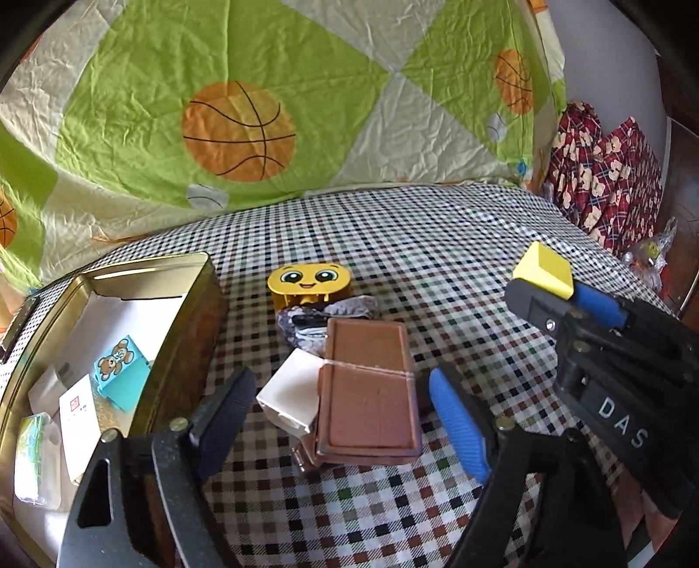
1. the depth at the spot at pixel (x=452, y=188)?
43.5 centimetres.
2. Tell me how far it is between the spot at pixel (x=473, y=124) and the spot at pixel (x=500, y=495).
54.7 centimetres.
3. Need depth of the spot at pixel (x=208, y=165) from the camera.
30.1 centimetres.
4. Depth estimate for the spot at pixel (x=382, y=124), please.
34.5 centimetres.
5. From this vantage point, how far off is the spot at pixel (x=323, y=519)?
9.8 centimetres.
6. Tell me how far into the scene the spot at pixel (x=500, y=495) sits, measured from the camera.
4.1 centimetres.
7. The spot at pixel (x=208, y=165) to the spot at pixel (x=325, y=200), how far?
18.8 centimetres.
8. depth of the spot at pixel (x=473, y=124)
37.9 centimetres.
